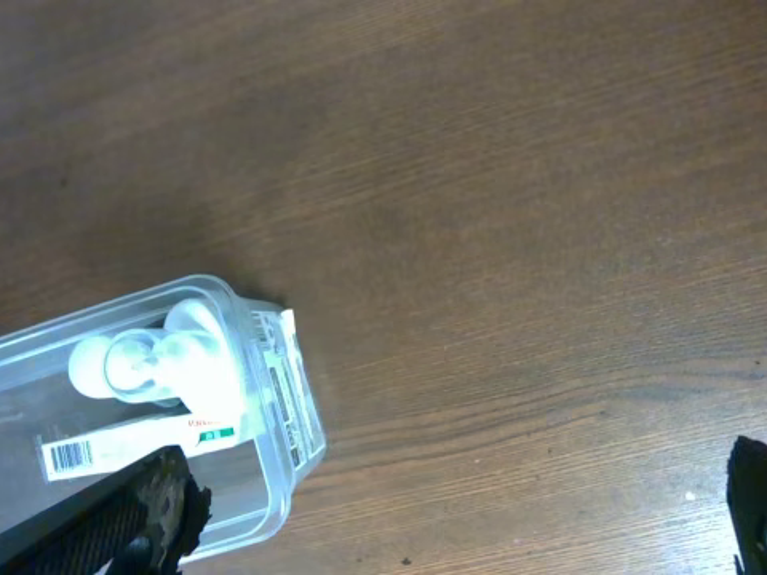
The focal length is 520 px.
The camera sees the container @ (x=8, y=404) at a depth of 371 millimeters.
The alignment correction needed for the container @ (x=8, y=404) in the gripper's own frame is 313 millimeters to the left and 161 millimeters down.
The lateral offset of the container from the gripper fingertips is 313 millimeters to the left.
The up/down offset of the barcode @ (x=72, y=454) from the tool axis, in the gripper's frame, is 146 millimeters down.
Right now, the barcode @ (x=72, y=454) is 309 millimeters from the gripper tips.
